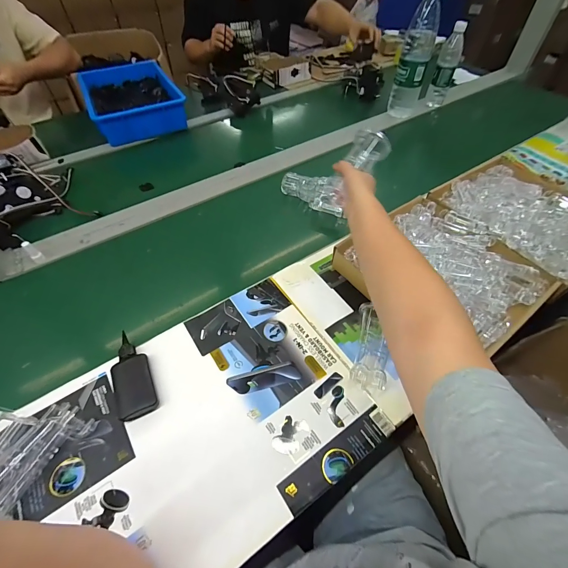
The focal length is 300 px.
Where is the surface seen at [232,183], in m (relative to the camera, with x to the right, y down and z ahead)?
(-0.143, -0.280, 0.839)

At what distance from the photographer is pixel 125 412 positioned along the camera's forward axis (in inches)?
16.81

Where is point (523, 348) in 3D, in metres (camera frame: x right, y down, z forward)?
(0.626, 0.168, 0.783)

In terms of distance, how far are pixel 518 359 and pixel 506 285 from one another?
0.409m

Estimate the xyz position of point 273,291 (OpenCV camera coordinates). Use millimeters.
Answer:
(-20, 15, 579)

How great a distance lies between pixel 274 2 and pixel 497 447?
1696 millimetres

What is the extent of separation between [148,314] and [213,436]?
41.4 cm

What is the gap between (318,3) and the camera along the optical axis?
50.11 inches

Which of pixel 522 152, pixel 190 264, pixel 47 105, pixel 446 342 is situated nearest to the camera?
pixel 446 342

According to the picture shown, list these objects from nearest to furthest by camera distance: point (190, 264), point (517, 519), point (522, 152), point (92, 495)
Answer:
point (517, 519), point (92, 495), point (190, 264), point (522, 152)

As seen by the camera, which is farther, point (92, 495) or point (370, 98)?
point (370, 98)

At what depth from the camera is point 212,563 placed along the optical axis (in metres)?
0.347

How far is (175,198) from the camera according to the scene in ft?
2.569

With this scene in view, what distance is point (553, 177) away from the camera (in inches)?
32.79

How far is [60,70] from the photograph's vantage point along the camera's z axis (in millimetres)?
1039

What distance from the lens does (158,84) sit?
3.594ft

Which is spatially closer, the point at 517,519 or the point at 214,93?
the point at 517,519

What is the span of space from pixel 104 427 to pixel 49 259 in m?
0.403

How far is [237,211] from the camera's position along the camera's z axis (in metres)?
0.757

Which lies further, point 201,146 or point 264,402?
point 201,146

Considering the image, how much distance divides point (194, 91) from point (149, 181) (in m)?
0.424

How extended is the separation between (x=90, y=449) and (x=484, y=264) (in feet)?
2.301

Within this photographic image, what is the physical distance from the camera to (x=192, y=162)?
121.4 cm
